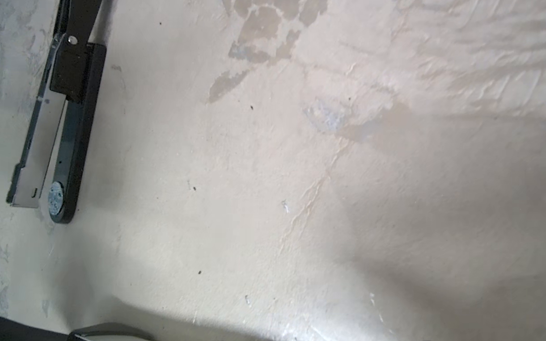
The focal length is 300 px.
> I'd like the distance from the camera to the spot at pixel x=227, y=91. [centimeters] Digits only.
19.4
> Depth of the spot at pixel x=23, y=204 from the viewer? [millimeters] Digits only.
284
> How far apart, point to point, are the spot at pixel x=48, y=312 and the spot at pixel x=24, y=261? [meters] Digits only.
0.077
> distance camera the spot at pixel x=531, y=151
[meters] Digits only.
0.093
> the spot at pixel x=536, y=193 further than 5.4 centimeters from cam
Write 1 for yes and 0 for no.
1
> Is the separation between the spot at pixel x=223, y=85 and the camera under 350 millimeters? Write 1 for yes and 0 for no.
1
